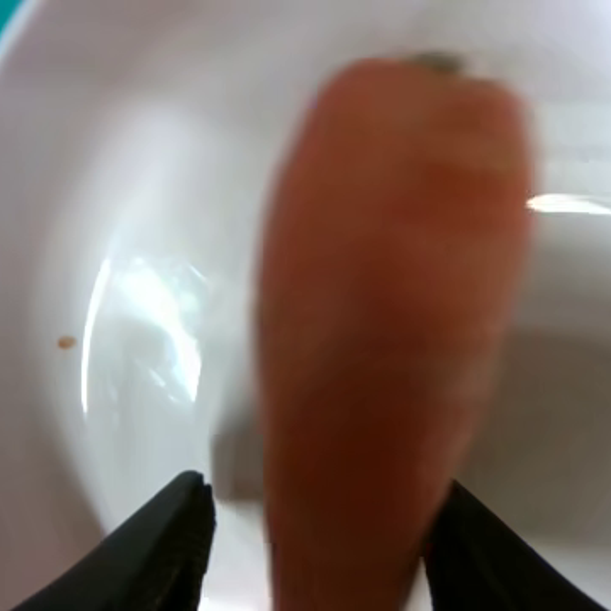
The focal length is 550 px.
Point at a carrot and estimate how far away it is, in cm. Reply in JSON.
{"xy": [397, 228], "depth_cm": 7.8}
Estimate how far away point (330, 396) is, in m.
0.086
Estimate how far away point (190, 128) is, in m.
0.080
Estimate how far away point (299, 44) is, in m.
0.073
